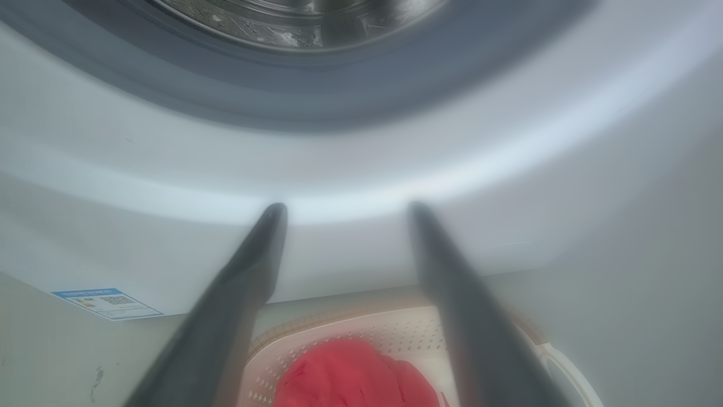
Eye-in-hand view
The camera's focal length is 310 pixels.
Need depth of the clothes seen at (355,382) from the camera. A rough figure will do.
285mm
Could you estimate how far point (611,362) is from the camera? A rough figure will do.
417mm
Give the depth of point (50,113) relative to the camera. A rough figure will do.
165mm
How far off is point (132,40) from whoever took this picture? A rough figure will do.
151mm
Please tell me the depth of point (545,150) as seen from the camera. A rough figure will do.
233mm
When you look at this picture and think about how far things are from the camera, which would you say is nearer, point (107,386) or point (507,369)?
point (507,369)
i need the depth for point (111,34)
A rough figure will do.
142mm
